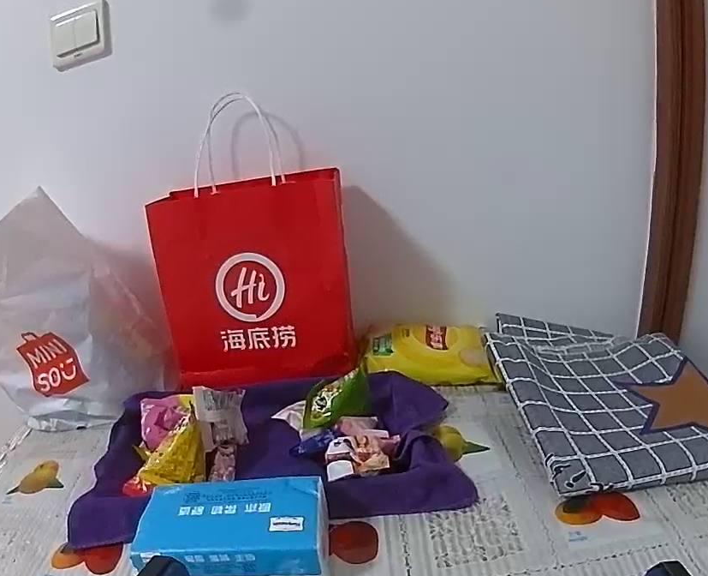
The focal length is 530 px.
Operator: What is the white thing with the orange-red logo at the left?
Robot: It is a Miniso plastic bag.
Operator: I'd like to know the distance between the purple cloth @ (x=398, y=485) and the blue tissue pack @ (x=235, y=532). Measure in metres.
Robot: The Euclidean distance from the purple cloth @ (x=398, y=485) to the blue tissue pack @ (x=235, y=532) measures 0.154 m.
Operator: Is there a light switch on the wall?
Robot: Yes, there is a white light switch at the upper left.
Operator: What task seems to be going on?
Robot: It looks like small packaged items are being sorted or picked up on a table.
Operator: Of the two, the yellow chip bag @ (x=428, y=348) and the folded grey checked cloth @ (x=621, y=404), which one is farther back?
Robot: As for the yellow chip bag @ (x=428, y=348) and the folded grey checked cloth @ (x=621, y=404), the farther away is the yellow chip bag.
